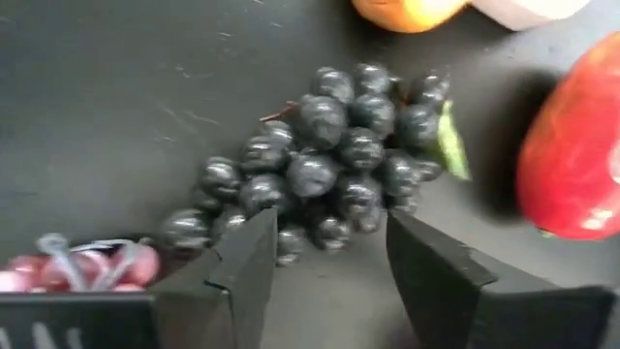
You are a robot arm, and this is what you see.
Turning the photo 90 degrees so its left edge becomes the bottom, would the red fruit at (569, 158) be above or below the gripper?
above
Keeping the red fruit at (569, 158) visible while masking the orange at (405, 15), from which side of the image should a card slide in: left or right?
left
